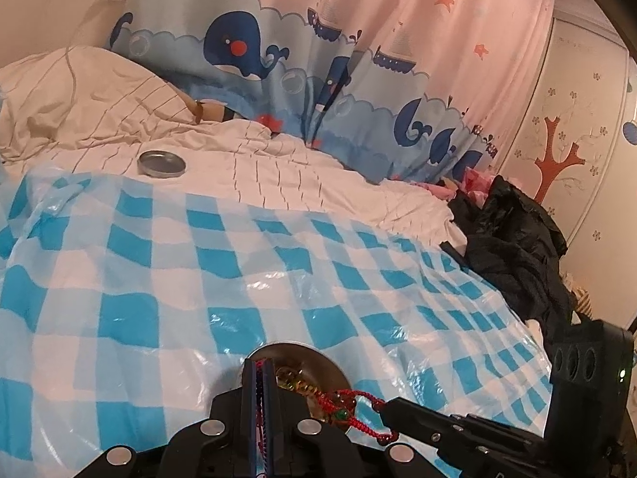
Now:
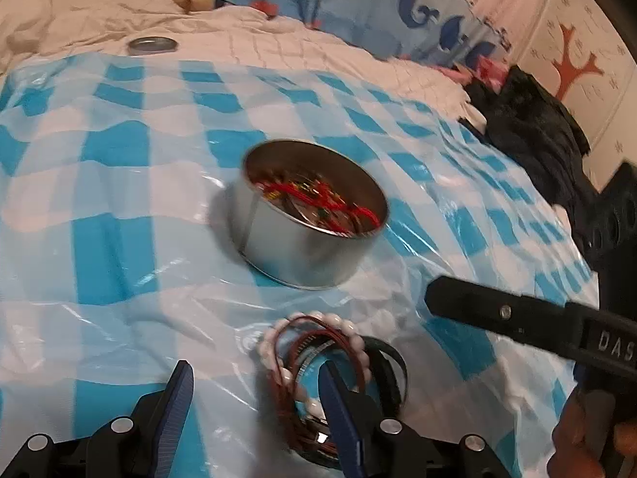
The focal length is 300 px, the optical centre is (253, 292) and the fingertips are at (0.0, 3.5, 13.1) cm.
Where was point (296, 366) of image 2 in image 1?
out of view
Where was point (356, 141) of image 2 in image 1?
[340, 313]
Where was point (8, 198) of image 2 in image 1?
[33, 360]
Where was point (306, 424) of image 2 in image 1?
out of view
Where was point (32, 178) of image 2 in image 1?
[54, 340]
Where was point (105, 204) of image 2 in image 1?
[123, 390]
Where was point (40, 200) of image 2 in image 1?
[64, 371]
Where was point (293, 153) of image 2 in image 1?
[282, 353]
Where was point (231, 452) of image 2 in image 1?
out of view
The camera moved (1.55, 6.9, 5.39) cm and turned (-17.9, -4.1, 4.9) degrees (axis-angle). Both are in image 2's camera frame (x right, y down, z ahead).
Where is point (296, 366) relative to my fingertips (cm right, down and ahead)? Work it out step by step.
In image 1: out of view, so can't triangulate
Estimated depth ≈ 14.4 cm
Right of the camera ≈ 2.1 cm
Down from the camera ≈ 3.7 cm
From the fingertips = (right, down, depth) - fingertips = (2.1, 3.7, 14.4) - (0.0, 3.5, 13.1) = (2.1, 0.2, 1.3) cm
Would closing now pinch that exact spot? maybe
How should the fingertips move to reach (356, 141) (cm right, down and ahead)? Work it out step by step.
In image 1: (340, 313)
Lens distortion: too large to triangulate
Estimated depth ≈ 27.8 cm
Right of the camera ≈ 11.0 cm
Down from the camera ≈ -16.2 cm
From the fingertips = (right, down, depth) - fingertips = (11.0, -16.2, 27.8) - (0.0, 3.5, 13.1) = (11.0, -19.7, 14.7) cm
Would closing now pinch that exact spot? no
